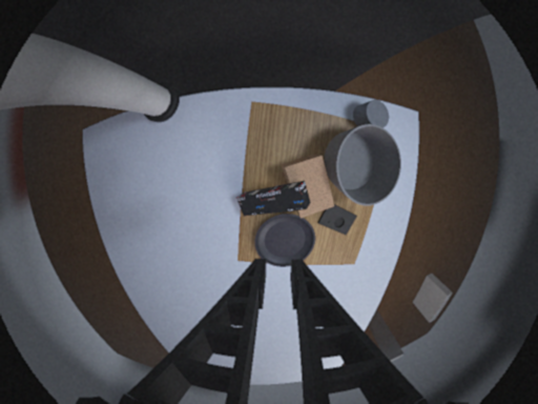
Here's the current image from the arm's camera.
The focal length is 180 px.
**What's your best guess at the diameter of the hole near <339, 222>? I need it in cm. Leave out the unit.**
3

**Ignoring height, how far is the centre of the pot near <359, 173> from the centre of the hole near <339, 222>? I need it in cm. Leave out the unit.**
14

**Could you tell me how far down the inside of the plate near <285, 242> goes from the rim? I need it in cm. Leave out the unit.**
1

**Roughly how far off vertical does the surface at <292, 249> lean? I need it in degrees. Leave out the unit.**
88

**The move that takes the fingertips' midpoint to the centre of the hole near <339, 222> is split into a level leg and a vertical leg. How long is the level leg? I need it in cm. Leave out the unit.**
20

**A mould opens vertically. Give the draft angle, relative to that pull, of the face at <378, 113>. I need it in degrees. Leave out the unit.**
90

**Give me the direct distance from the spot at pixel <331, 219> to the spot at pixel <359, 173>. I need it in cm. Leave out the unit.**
13

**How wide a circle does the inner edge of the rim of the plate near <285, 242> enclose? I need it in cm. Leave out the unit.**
13

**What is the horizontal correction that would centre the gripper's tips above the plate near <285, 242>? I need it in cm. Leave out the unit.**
15

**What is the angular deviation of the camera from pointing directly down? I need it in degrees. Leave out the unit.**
18

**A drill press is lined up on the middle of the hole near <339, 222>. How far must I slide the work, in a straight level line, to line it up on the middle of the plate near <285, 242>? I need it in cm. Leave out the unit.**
14

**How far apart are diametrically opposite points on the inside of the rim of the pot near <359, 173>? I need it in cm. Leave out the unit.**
15

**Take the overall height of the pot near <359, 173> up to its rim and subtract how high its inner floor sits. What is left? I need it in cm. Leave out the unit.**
8

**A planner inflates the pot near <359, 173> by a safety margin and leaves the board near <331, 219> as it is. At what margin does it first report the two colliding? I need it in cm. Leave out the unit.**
4

